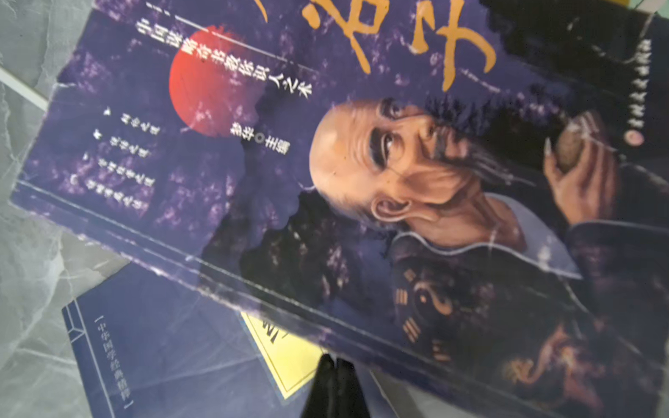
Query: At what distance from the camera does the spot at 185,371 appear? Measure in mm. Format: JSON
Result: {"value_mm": 155}
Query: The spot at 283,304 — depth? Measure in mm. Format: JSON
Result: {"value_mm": 90}
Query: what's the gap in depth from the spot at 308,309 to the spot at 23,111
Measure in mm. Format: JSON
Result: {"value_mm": 127}
